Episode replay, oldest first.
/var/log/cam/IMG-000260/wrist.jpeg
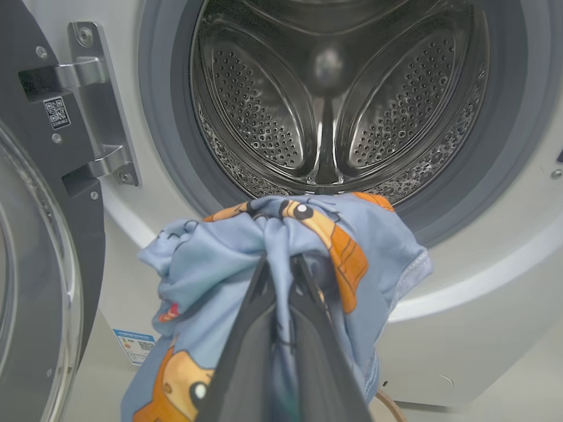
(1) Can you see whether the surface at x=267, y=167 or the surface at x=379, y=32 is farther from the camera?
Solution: surface at x=267, y=167
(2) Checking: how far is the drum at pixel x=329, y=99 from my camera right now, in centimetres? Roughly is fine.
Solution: 56
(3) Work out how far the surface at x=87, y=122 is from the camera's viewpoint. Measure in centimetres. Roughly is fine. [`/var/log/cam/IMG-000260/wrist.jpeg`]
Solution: 23
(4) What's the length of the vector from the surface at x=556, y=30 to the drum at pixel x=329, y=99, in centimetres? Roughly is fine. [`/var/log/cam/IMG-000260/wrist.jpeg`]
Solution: 39
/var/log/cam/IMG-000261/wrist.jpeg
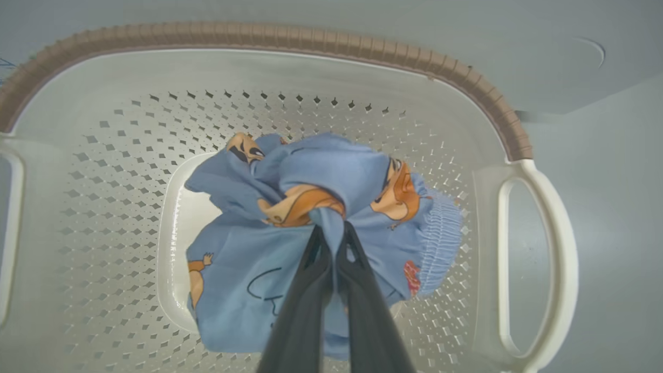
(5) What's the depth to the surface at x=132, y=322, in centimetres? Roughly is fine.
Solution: 19
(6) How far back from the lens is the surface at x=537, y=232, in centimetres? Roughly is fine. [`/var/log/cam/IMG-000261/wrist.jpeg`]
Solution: 36
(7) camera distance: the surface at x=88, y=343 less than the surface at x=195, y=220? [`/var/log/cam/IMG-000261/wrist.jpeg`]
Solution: Yep
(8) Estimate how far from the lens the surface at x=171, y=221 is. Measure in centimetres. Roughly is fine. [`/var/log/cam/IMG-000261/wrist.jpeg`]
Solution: 23
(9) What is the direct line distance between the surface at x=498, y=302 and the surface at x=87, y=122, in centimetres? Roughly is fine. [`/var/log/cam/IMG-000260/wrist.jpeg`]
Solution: 44
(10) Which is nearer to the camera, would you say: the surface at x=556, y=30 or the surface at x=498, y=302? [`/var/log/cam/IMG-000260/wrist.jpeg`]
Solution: surface at x=556, y=30
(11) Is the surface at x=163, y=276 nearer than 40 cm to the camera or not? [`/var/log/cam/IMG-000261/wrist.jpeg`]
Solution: Yep
